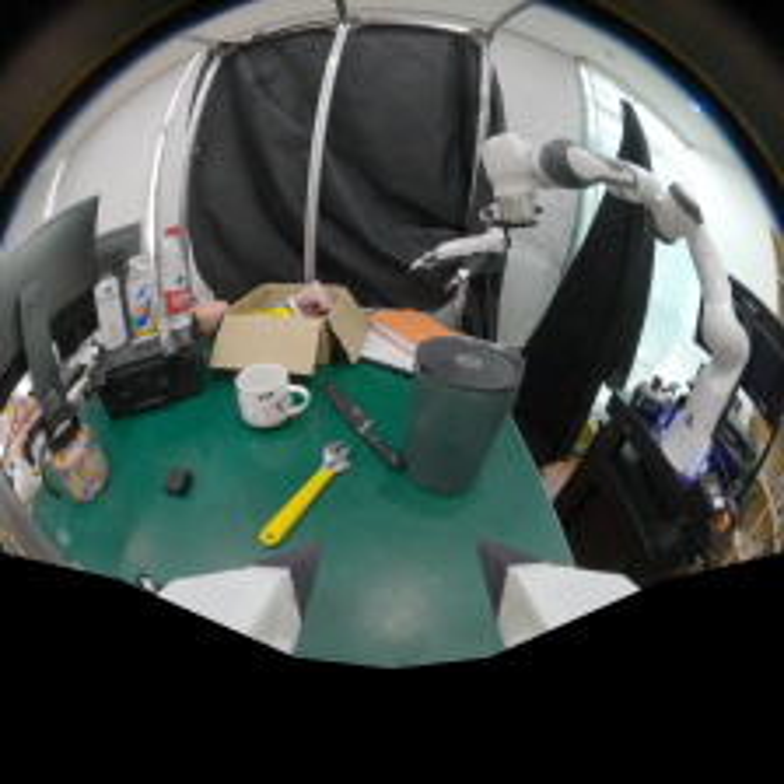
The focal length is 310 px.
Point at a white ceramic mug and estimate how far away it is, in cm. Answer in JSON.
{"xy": [267, 397], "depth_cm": 44.2}
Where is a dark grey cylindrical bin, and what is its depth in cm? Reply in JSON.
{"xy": [463, 414], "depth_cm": 33.1}
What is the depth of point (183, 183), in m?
0.626
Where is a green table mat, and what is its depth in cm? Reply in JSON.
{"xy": [211, 526], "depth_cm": 31.9}
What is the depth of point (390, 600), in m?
0.277
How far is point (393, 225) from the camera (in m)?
0.880
